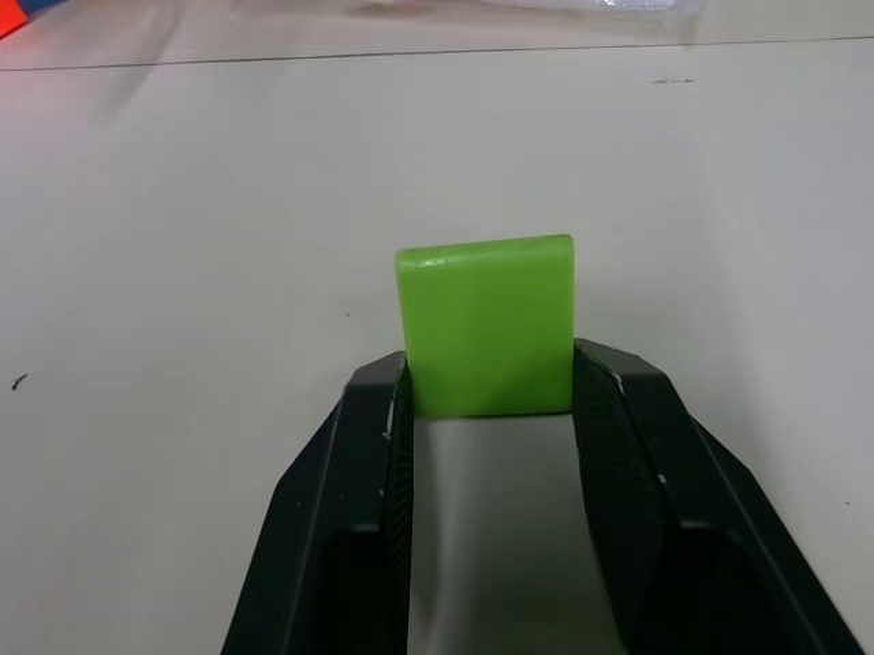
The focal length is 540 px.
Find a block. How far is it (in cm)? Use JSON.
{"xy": [488, 324], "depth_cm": 8.9}
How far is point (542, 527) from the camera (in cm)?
8.4
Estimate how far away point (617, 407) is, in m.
0.070
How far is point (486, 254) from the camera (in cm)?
8.6
